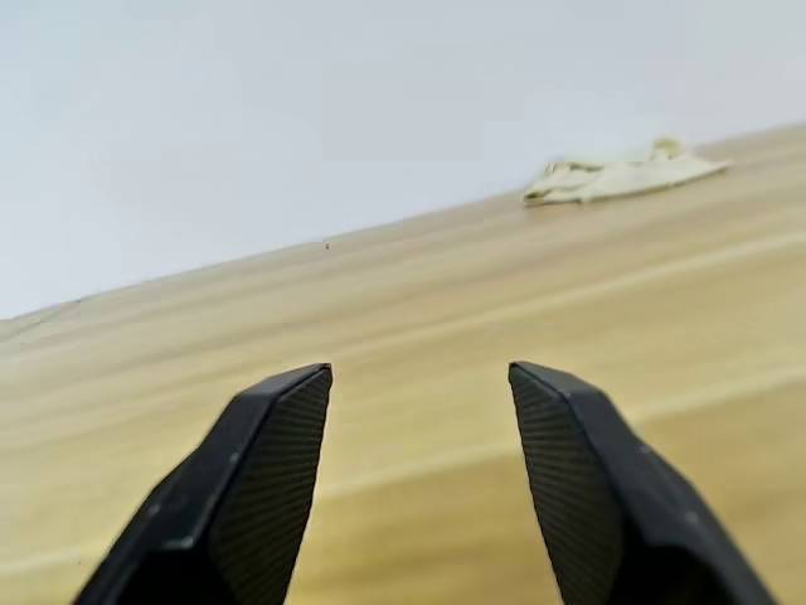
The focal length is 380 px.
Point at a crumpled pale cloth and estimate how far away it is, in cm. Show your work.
Pixel: (618, 173)
Opposite edges: (526, 192), (698, 156)
Size in the image = sqrt((698 - 526)^2 + (192 - 156)^2) = 176 px
Actual size ≈ 23.2 cm
Distance from the camera = focal length * actual size / size in the image = 380 * 23.2 / 176 = 50.1 cm
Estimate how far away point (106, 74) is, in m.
0.492
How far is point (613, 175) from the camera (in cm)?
52.0
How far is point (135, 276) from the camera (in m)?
0.618
